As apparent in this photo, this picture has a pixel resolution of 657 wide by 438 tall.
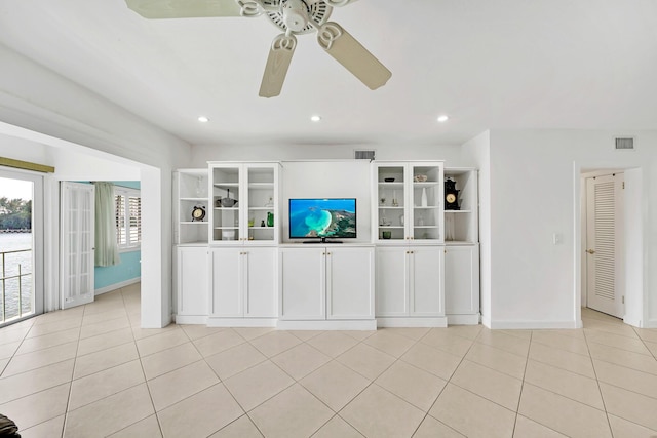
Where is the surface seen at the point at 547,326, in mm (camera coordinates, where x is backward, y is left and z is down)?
(-3127, -2738, 1346)

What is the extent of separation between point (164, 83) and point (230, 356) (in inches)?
103

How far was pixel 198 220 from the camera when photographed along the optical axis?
11.8 ft

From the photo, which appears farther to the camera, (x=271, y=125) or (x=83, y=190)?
(x=83, y=190)

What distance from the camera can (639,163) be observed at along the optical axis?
10.3 ft

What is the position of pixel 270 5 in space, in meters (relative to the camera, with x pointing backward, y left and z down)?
(-1.03, 0.24, -0.88)

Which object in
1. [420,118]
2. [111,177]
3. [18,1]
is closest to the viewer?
[18,1]

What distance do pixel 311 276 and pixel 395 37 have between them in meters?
2.56

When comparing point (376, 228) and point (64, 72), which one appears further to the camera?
point (376, 228)

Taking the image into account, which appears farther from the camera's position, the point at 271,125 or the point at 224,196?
the point at 224,196

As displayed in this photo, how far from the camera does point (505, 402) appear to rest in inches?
74.9

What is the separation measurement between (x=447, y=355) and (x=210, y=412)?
7.21ft

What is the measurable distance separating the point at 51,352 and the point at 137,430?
1.89 meters

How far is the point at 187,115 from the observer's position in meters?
2.76

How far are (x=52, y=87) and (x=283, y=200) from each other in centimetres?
239

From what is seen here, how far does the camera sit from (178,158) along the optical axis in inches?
139

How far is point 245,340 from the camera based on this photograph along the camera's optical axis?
9.54 feet

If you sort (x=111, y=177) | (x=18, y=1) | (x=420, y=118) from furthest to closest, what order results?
(x=111, y=177)
(x=420, y=118)
(x=18, y=1)

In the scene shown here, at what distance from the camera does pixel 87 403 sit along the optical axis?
6.23 feet

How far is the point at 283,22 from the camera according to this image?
42.6 inches

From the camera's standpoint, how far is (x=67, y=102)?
2.06 m

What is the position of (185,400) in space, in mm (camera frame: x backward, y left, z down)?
(-1931, 1104, 1401)

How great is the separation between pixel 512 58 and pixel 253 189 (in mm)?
3183
